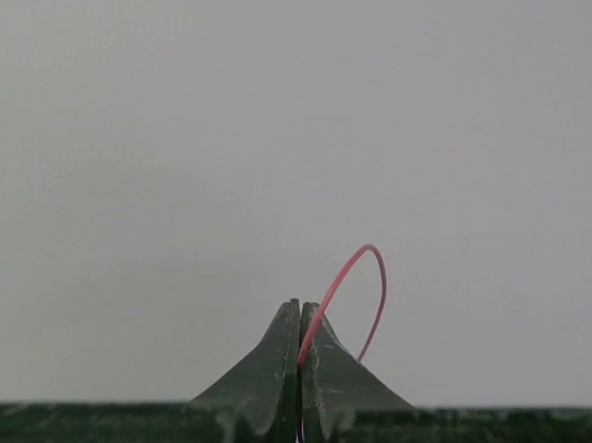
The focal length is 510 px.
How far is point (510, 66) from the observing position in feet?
0.834

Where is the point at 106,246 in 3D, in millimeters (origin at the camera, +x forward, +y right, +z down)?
(250, -93, 12)

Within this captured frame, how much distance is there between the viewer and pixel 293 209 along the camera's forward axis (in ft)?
0.878

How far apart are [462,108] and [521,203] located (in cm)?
6.9

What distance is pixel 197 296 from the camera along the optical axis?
10.88 inches

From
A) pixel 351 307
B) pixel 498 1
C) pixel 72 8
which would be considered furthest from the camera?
pixel 351 307

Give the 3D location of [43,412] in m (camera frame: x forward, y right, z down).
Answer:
(0.034, -0.017, 0.013)

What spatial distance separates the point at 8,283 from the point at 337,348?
19.9 centimetres

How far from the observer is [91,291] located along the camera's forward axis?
10.10 inches

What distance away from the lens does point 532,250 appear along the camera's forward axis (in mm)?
299

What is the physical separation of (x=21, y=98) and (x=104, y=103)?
32mm

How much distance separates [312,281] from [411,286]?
6.1 cm

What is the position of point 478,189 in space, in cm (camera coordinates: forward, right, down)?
(27.9, 10.1, -1.8)

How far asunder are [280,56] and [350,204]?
3.31 inches

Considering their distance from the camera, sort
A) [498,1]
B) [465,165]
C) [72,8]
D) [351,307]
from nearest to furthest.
1. [72,8]
2. [498,1]
3. [465,165]
4. [351,307]

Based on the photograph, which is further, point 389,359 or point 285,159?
point 389,359

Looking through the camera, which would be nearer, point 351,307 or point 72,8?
point 72,8

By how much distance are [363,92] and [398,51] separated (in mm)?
25

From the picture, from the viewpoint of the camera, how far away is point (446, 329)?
0.318 metres

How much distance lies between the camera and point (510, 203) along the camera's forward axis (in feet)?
0.935

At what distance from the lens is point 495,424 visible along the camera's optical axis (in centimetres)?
3.2

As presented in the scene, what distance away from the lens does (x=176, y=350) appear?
0.288 meters

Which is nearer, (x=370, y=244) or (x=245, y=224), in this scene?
(x=245, y=224)
